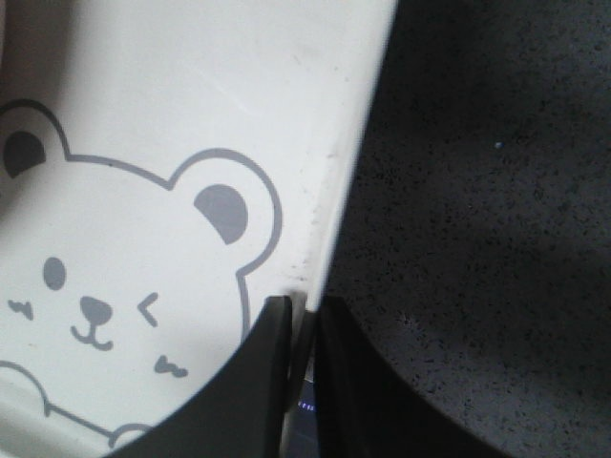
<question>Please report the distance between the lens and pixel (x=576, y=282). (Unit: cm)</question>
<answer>19.9 cm</answer>
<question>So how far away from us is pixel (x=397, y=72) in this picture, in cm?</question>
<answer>22.9 cm</answer>
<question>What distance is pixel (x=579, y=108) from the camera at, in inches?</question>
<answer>7.9 in</answer>
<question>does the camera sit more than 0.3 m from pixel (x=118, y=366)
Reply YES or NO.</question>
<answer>NO</answer>
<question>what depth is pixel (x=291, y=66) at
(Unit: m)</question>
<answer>0.120 m</answer>
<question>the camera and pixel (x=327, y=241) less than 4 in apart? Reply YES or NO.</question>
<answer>NO</answer>
